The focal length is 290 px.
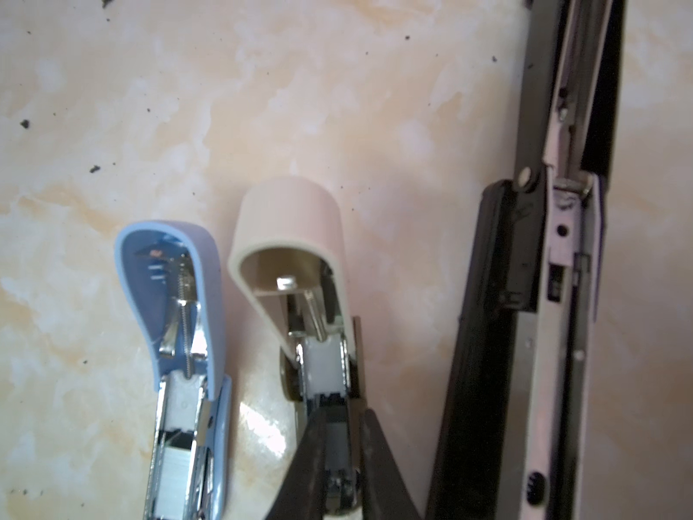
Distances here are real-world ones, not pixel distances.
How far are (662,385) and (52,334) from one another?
0.246m

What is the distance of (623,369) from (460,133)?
0.350 feet

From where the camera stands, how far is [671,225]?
117 mm

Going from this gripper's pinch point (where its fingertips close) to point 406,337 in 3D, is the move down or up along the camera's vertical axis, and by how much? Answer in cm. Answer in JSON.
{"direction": "up", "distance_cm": 2.1}

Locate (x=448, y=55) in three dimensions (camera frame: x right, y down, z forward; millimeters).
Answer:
(45, -83, 128)

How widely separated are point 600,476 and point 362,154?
5.78 inches

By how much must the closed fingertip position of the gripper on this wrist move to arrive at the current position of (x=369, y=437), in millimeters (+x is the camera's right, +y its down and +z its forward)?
(9, -6, -15)

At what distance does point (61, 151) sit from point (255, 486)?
162mm

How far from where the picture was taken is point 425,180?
0.123 m

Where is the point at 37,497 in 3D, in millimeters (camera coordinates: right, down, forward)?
(-126, 91, 116)

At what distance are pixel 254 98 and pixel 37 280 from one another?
4.78 inches

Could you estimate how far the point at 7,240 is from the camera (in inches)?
5.04

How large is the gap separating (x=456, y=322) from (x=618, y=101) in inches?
3.41

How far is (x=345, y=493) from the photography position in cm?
9.6

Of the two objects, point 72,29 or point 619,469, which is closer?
point 619,469

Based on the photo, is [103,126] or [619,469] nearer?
[619,469]

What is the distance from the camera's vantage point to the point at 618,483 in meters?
0.108

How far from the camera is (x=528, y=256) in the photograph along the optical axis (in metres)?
0.092

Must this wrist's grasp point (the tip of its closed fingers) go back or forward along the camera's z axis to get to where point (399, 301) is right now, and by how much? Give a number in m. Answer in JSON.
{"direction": "forward", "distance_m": 0.024}

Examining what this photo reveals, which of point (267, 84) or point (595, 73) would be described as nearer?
point (595, 73)

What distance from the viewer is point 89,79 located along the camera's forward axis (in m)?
0.134

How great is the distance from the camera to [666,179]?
0.119m

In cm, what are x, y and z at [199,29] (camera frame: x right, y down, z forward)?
(-6.9, -10.1, 13.4)

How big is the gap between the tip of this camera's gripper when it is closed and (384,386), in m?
0.028

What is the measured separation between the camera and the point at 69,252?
0.126m
